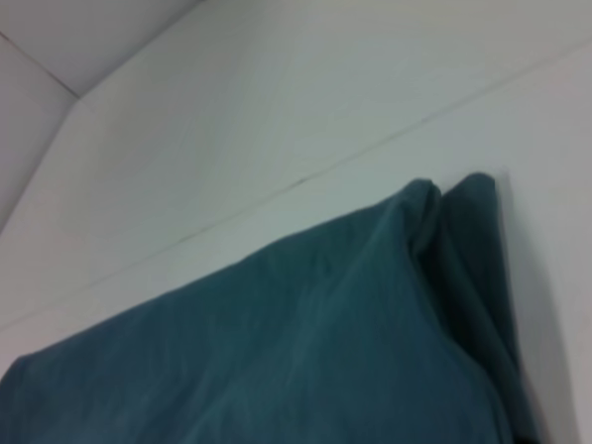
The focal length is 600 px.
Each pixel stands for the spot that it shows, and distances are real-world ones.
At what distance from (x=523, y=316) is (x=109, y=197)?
615mm

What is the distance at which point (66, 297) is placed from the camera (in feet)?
2.225

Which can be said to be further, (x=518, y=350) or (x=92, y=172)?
(x=92, y=172)

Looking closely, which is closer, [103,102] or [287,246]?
[287,246]

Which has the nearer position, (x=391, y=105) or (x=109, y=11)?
(x=391, y=105)

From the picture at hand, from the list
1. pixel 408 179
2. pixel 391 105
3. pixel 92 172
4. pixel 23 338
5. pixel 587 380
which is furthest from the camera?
pixel 92 172

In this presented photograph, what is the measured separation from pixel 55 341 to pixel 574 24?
54.9 cm

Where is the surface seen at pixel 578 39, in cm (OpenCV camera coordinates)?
(17.2, -11.1, 36.9)

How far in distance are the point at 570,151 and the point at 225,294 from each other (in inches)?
10.20

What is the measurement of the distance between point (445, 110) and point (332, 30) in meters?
0.249

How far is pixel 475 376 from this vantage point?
262mm

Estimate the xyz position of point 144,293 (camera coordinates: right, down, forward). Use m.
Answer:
(-0.140, 0.066, 0.555)

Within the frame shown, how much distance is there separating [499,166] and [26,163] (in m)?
1.023

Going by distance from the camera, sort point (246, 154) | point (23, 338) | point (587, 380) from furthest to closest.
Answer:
1. point (23, 338)
2. point (246, 154)
3. point (587, 380)

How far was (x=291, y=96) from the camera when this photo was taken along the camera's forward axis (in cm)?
59.5

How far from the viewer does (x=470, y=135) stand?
38.1 cm

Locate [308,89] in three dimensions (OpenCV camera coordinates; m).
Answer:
(0.012, -0.127, 0.578)

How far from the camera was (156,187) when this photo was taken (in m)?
0.693

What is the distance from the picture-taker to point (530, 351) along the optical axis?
26.7cm

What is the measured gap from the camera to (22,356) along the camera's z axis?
0.631m

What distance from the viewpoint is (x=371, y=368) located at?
11.80 inches

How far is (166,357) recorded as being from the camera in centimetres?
45.8

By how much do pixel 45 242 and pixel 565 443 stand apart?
774mm
